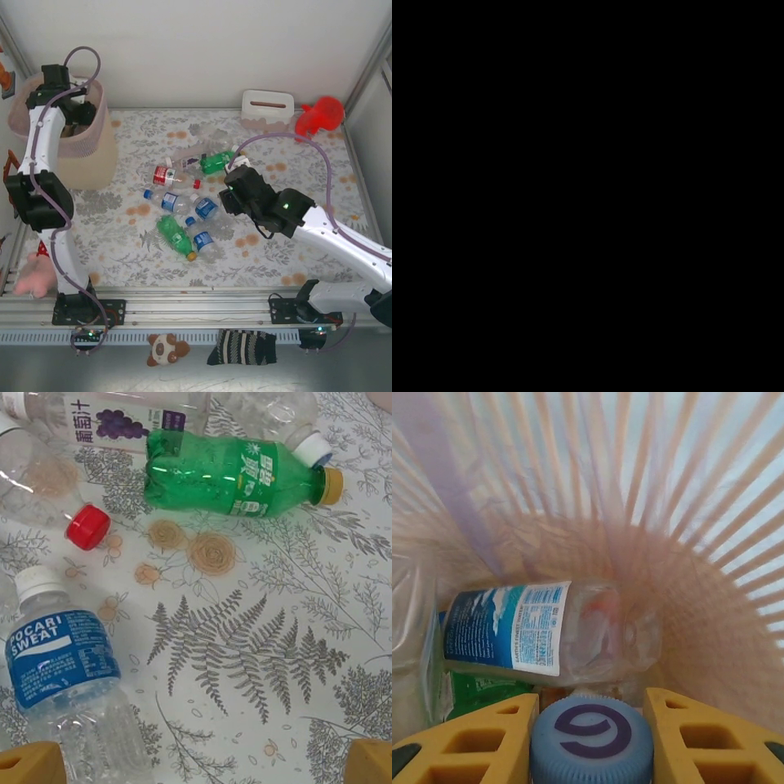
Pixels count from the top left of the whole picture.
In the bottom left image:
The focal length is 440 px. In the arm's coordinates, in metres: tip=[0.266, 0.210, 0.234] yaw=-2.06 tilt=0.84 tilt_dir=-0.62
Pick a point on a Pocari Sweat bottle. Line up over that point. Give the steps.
Pocari Sweat bottle: pixel (69, 695)
Going straight down, the gripper lands at: (159, 771)
Error right in the picture ≈ -0.055 m
Error up in the picture ≈ 0.041 m
Picture right, in the arm's axes = (cos(yaw), sin(yaw)) = (cos(-2.06), sin(-2.06)) = (-0.470, -0.883)
Picture up, in the arm's axes = (-sin(yaw), cos(yaw)) = (0.883, -0.470)
Move = error right * picture right + error up * picture up = -0.055 * (-0.470, -0.883) + 0.041 * (0.883, -0.470) = (0.062, 0.029) m
Goal = tip + move = (0.266, 0.210) + (0.062, 0.029) = (0.328, 0.239) m
Length of the move = sqrt(0.062^2 + 0.029^2) = 0.068 m
Lined up before the move (within 0.02 m)? 0.068 >= 0.02, so no
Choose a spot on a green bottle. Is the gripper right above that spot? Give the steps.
Green bottle: pixel (229, 475)
Going straight down, the gripper lands at: (159, 771)
Error right in the picture ≈ 0.043 m
Error up in the picture ≈ 0.204 m
Picture right, in the arm's axes = (cos(yaw), sin(yaw)) = (cos(-2.06), sin(-2.06)) = (-0.470, -0.883)
Picture up, in the arm's axes = (-sin(yaw), cos(yaw)) = (0.883, -0.470)
Move = error right * picture right + error up * picture up = 0.043 * (-0.470, -0.883) + 0.204 * (0.883, -0.470) = (0.160, -0.134) m
Goal = tip + move = (0.266, 0.210) + (0.160, -0.134) = (0.426, 0.076) m
Length of the move = sqrt(0.160^2 + (-0.134)^2) = 0.209 m
Lined up (within 0.02 m)? 0.209 >= 0.02, so no
